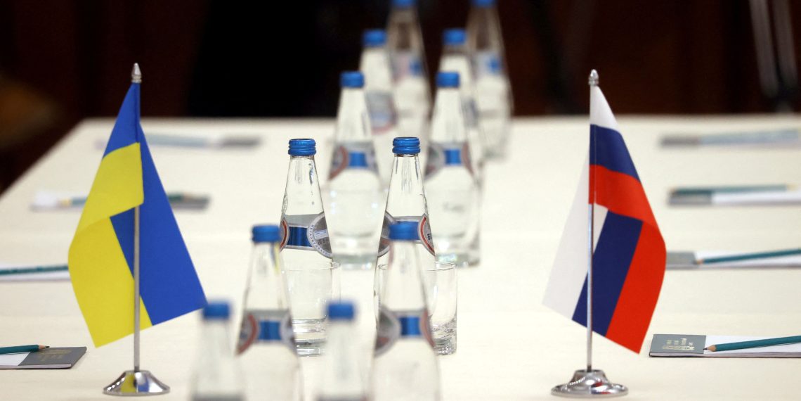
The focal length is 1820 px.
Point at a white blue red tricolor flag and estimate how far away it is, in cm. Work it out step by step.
Pixel: (611, 242)
Edges: (596, 86), (613, 341)
Size in the image = √((613 − 596)² + (341 − 86)²) = 256 px
True size ≈ 23.4 cm
Distance from the camera = focal length × true size ÷ size in the image = 1820 × 23.4 ÷ 256 = 166.4 cm
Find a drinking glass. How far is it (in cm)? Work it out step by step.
Pixel: (312, 302)
Edges: (306, 355), (315, 263)
Size in the image = √((315 − 306)² + (355 − 263)²) = 92 px
True size ≈ 9.0 cm
Distance from the camera = focal length × true size ÷ size in the image = 1820 × 9.0 ÷ 92 = 178.0 cm
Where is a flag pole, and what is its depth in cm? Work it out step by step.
Pixel: (136, 376)
Edges: (136, 65), (136, 395)
Size in the image = 395 − 65 = 330 px
True size ≈ 29.9 cm
Distance from the camera = focal length × true size ÷ size in the image = 1820 × 29.9 ÷ 330 = 164.9 cm
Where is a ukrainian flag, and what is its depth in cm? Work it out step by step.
Pixel: (117, 239)
Edges: (131, 85), (131, 331)
Size in the image = 331 − 85 = 246 px
True size ≈ 22.3 cm
Distance from the camera = focal length × true size ÷ size in the image = 1820 × 22.3 ÷ 246 = 165.0 cm
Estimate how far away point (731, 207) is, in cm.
253.8
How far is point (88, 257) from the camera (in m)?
1.636
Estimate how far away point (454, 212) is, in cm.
212.8
